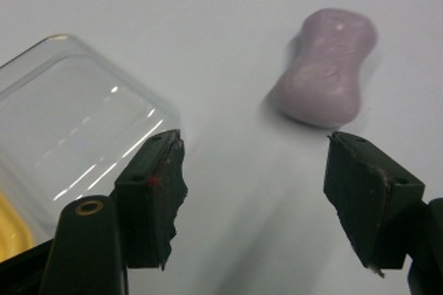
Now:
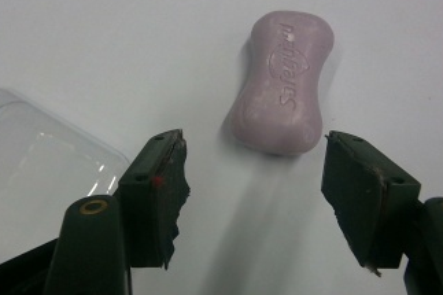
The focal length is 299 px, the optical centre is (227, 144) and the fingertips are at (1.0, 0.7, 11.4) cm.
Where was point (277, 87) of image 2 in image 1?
[324, 62]
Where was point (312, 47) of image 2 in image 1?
[358, 37]
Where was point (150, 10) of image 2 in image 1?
[212, 1]
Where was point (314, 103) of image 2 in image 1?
[356, 81]
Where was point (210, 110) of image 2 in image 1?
[255, 84]
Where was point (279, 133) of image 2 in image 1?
[320, 101]
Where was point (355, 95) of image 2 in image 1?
[392, 92]
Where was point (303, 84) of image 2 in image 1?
[348, 63]
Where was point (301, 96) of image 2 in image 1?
[345, 72]
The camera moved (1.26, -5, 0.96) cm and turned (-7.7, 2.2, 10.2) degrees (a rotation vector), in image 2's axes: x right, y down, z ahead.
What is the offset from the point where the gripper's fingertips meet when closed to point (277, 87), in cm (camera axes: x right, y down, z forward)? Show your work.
Match in image 1: (324, 62)
Lens distortion: small
Corrected for the turn = (324, 62) rotated by (7.7, -2.2, -10.2) degrees = (296, 2)
Shift in y = 2 - 87 = -85 px
Pixels from centre = 2 - 144 = -142 px
Depth = (focal length * move down - pixels from centre * move ahead) / shift = (299 * (-5) - (-142) * 0.96) / (-85) = (-1495 - (-136.32)) / (-85) = -1358.68 / (-85) = 16.0 cm
Right of the camera = (x - centre x) * depth / focal length = (277 - 227) * 16.0 / 299 = 2.7 cm
Down from the camera = (y - centre y) * depth / focal length = (87 - 144) * 16.0 / 299 = -3.1 cm
From the fingertips = (right, down, depth) - fingertips = (2.7, -3.1, 16.0) - (1.0, 0.7, 11.4) = (1.7, -3.8, 4.6) cm
Between the fingers? no
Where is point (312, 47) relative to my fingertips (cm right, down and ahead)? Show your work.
Match in image 1: (358, 37)
Lens distortion: small
Corrected for the turn = (358, 37) rotated by (7.7, -2.2, -10.2) degrees = (327, -31)
Shift in y = -31 - 47 = -78 px
Pixels from centre = -31 - 144 = -175 px
Depth = (focal length * move down - pixels from centre * move ahead) / shift = (299 * (-5) - (-175) * 0.96) / (-78) = (-1495 - (-168)) / (-78) = -1327 / (-78) = 17.0 cm
Right of the camera = (x - centre x) * depth / focal length = (312 - 227) * 17.0 / 299 = 4.8 cm
Down from the camera = (y - centre y) * depth / focal length = (47 - 144) * 17.0 / 299 = -5.5 cm
From the fingertips = (right, down, depth) - fingertips = (4.8, -5.5, 17.0) - (1.0, 0.7, 11.4) = (3.8, -6.2, 5.6) cm
Between the fingers? no
